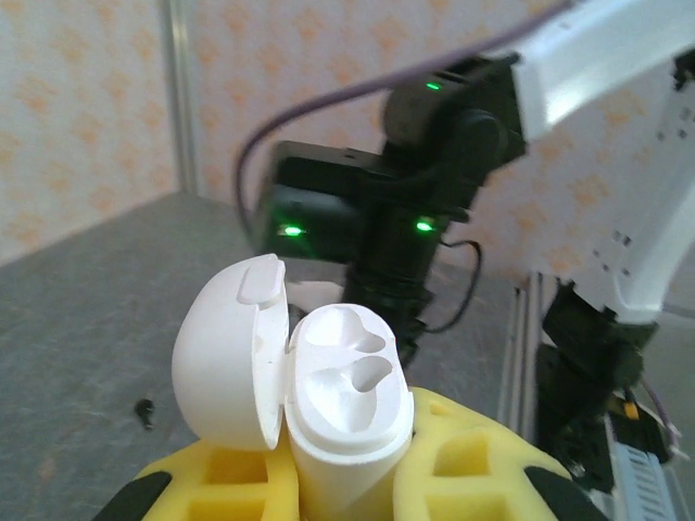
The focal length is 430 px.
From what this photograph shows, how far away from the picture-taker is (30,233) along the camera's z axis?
0.66m

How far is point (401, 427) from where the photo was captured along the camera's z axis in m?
0.07

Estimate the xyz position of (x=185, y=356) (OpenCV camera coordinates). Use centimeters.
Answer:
(-2.2, 1.3, 6.0)

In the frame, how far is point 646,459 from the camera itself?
42.9cm

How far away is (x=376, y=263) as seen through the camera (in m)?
0.28

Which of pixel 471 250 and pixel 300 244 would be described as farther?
pixel 471 250

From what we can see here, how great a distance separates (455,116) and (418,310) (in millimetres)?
135

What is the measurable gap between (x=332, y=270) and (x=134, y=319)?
0.29m

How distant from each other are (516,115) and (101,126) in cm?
72.1

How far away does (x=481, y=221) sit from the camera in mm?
747

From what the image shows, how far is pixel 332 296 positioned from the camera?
1.137ft

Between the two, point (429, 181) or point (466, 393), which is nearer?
point (429, 181)

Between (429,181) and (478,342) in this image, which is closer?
(429,181)

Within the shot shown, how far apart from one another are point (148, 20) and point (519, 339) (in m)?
0.82

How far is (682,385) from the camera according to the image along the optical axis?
0.55m

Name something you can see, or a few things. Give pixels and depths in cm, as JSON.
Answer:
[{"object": "white charging case", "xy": [350, 386], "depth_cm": 7.2}, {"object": "lid", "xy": [230, 358], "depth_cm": 5.8}]

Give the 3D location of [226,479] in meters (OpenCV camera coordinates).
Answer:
(-0.018, 0.035, 0.067)

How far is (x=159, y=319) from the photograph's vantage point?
21.54 inches
